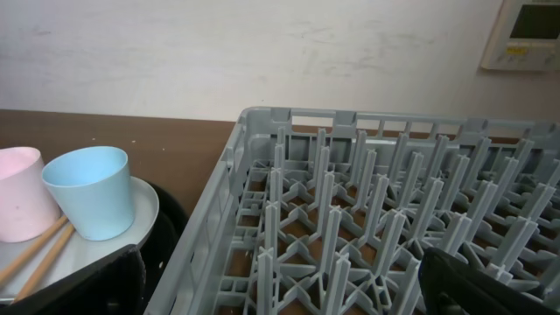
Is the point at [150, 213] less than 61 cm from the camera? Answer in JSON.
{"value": true}
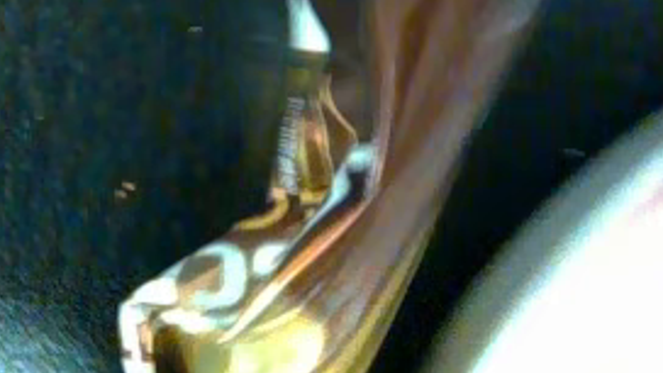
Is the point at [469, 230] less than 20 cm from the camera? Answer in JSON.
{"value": true}
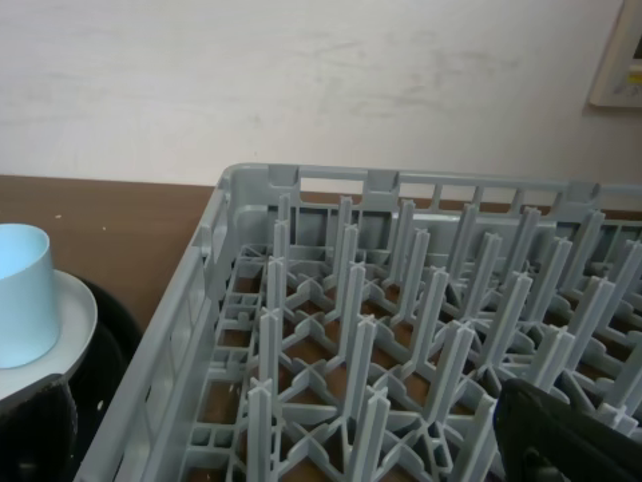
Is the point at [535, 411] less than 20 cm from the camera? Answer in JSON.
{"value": true}
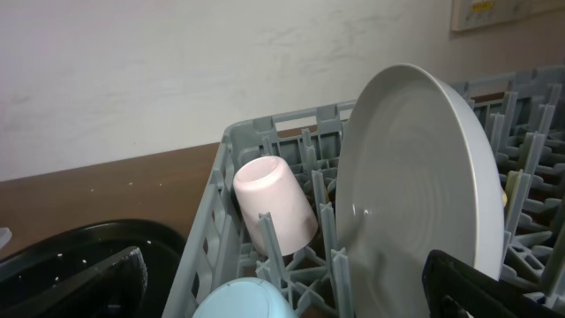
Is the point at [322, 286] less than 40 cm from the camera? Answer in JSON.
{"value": true}
